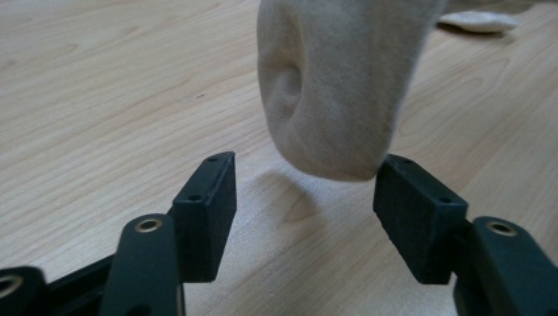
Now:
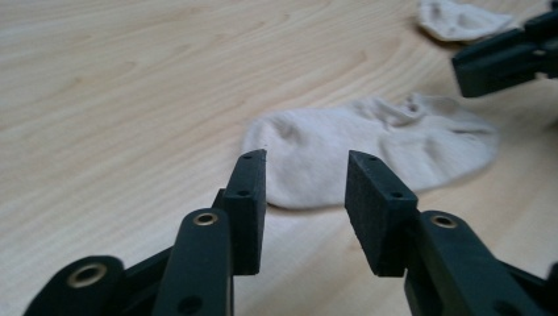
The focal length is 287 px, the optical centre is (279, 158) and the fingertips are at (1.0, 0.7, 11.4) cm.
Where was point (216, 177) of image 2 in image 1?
[148, 154]
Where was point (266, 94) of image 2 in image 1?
[213, 72]
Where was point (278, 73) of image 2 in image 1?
[228, 51]
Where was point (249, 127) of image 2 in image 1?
[192, 106]
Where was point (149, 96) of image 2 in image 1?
[87, 77]
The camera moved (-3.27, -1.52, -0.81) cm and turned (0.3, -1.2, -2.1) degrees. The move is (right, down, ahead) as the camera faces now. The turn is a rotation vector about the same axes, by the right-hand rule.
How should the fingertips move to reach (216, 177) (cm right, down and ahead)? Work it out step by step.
Same point in image 1: (148, 154)
Lens distortion: small
Without the rotation = (148, 154) rotated by (-0.3, 1.2, 2.1) degrees = (155, 151)
Disparity in x = 155 - 216 = -61 px
Pixels from centre = 155 - 279 = -124 px
Depth = (focal length * move right - pixels from centre * move ahead) / disparity = (287 * (-3.27) - (-124) * (-0.81)) / (-61) = (-938.49 - 100.44) / (-61) = -1038.93 / (-61) = 17.0 cm
Right of the camera = (x - centre x) * depth / focal length = (216 - 279) * 17.0 / 287 = -3.7 cm
Down from the camera = (y - centre y) * depth / focal length = (177 - 158) * 17.0 / 287 = 1.1 cm
From the fingertips = (right, down, depth) - fingertips = (-3.7, 1.1, 17.0) - (1.0, 0.7, 11.4) = (-4.7, 0.4, 5.6) cm
Would closing now pinch that exact spot? no
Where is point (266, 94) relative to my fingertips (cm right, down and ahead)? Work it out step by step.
Same point in image 1: (213, 72)
Lens distortion: small
Without the rotation = (213, 72) rotated by (-0.3, 1.2, 2.1) degrees = (223, 72)
Disparity in x = 223 - 266 = -43 px
Pixels from centre = 223 - 279 = -56 px
Depth = (focal length * move right - pixels from centre * move ahead) / disparity = (287 * (-3.27) - (-56) * (-0.81)) / (-43) = (-938.49 - 45.36) / (-43) = -983.85 / (-43) = 22.9 cm
Right of the camera = (x - centre x) * depth / focal length = (266 - 279) * 22.9 / 287 = -1.0 cm
Down from the camera = (y - centre y) * depth / focal length = (94 - 158) * 22.9 / 287 = -5.1 cm
From the fingertips = (right, down, depth) - fingertips = (-1.0, -5.1, 22.9) - (1.0, 0.7, 11.4) = (-2.0, -5.8, 11.5) cm
Would closing now pinch that exact spot? no
